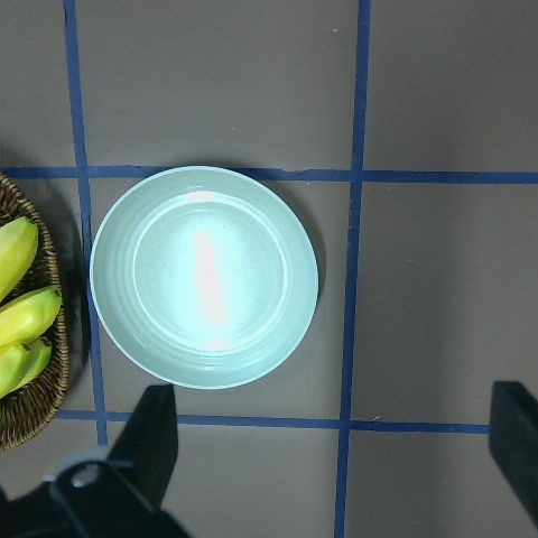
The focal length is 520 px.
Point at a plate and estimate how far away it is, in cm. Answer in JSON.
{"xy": [204, 271], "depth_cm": 46.7}
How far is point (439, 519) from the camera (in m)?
0.527
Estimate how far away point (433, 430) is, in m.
0.503
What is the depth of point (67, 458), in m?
0.529
